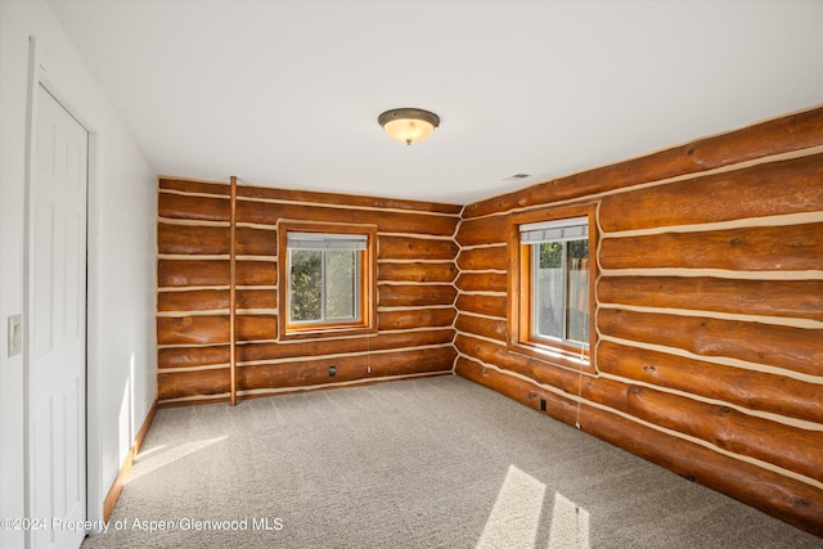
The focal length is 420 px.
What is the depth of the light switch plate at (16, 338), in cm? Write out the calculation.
Endpoints: (15, 314), (15, 356)
Physical size: about 13.8 cm
Size in pixels = 356 - 314 = 42 px
Depth = focal length * physical size / size in pixels = 420 * 13.8 / 42 = 138.0 cm
